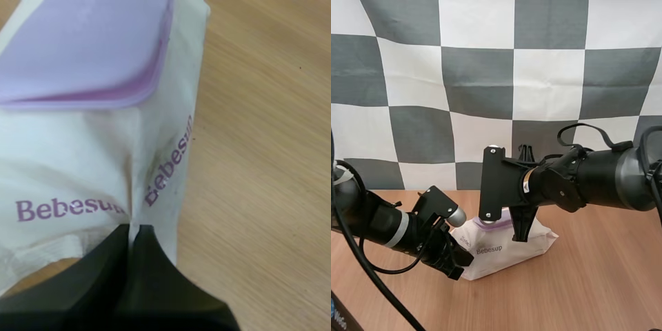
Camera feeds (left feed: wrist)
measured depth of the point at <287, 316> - 16.8 centimeters
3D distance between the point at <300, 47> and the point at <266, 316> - 28.4 centimeters
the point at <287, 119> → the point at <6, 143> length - 22.9 centimeters
